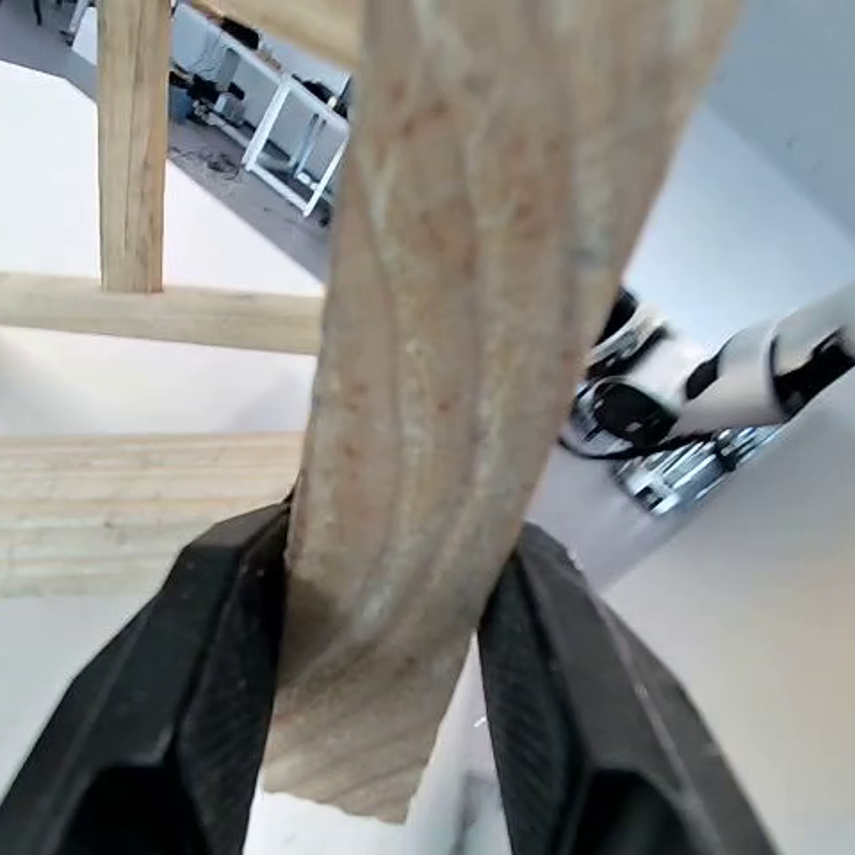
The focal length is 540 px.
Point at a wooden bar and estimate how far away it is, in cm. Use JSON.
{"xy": [138, 239], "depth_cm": 24.1}
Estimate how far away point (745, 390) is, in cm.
32.4
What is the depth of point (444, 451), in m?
0.067
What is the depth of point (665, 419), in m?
0.361
